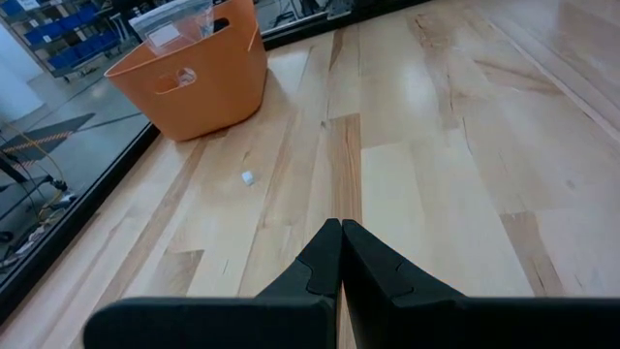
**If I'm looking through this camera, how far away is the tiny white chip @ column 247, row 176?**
13.1 inches

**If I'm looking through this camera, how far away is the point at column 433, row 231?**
8.5 inches

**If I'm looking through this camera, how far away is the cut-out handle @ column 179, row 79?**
15.3 inches

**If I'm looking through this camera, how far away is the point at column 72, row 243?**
13.9 inches

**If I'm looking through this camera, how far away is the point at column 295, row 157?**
13.3 inches

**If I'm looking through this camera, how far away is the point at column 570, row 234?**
7.3 inches

